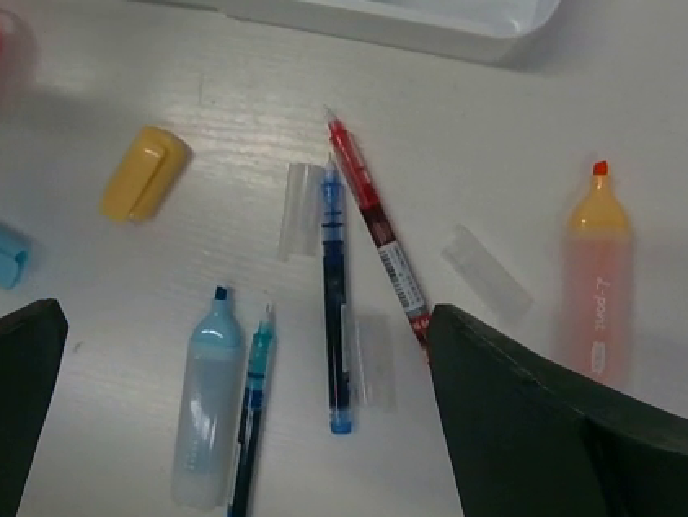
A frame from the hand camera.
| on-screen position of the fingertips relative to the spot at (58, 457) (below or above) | above |
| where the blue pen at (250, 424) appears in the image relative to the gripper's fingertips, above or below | below |
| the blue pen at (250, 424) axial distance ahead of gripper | 4.0 centimetres |
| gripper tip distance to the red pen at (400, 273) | 13.6 centimetres |
